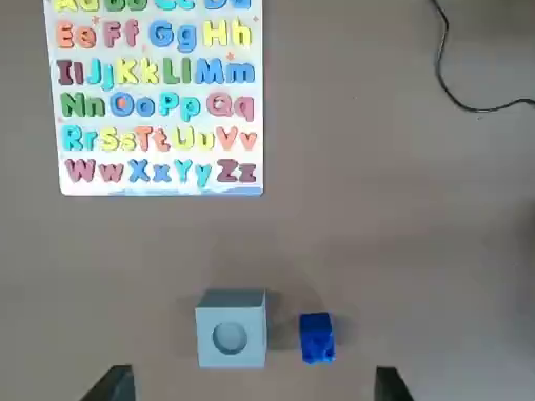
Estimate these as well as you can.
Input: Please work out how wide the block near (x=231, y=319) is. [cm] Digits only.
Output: 9.5
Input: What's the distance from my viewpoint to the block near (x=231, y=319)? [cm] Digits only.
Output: 55.5
